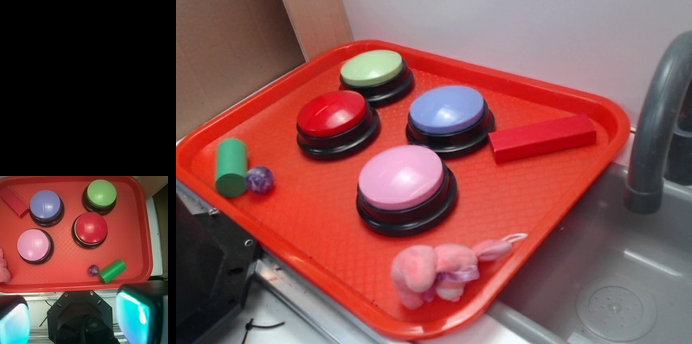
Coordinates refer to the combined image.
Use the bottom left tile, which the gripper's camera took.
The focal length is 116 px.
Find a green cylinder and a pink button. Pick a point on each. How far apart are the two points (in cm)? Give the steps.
Green cylinder: at (113, 270), depth: about 26.1 cm
Pink button: at (34, 244), depth: about 25.1 cm
Gap across the image: about 18.5 cm
Depth gap = 26.1 - 25.1 = 1.0 cm
Distance = sqrt(gap across the image^2 + depth gap^2) = sqrt(18.5^2 + 1.0^2) = 18.5 cm
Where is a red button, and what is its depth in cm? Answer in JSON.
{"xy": [91, 228], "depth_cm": 25.2}
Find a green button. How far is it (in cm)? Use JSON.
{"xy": [102, 193], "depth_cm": 25.9}
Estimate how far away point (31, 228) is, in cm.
28.8
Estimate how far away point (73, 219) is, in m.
0.290
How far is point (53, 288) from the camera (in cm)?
26.8
